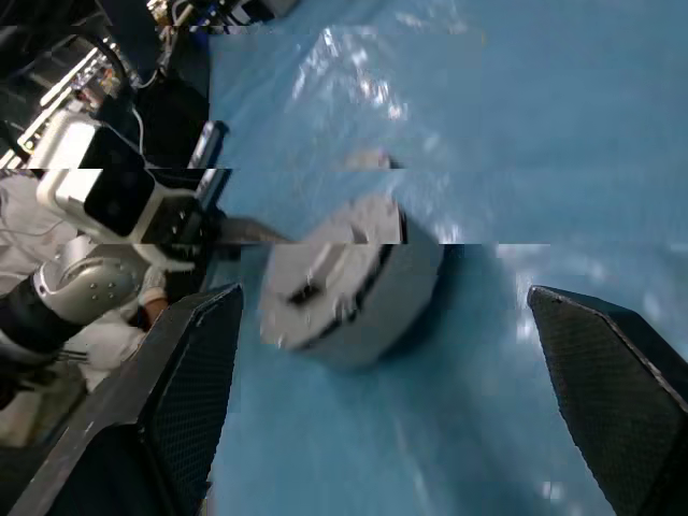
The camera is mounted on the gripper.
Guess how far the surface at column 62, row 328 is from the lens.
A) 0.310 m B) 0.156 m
A) 0.310 m
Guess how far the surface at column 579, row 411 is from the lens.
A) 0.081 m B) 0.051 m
A) 0.081 m
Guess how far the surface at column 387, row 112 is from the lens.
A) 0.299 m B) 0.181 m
A) 0.299 m
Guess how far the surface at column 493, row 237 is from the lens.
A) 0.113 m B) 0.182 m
B) 0.182 m
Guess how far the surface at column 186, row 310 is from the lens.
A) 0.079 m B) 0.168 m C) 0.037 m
A) 0.079 m
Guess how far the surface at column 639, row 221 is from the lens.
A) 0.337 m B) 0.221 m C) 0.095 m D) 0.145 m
D) 0.145 m
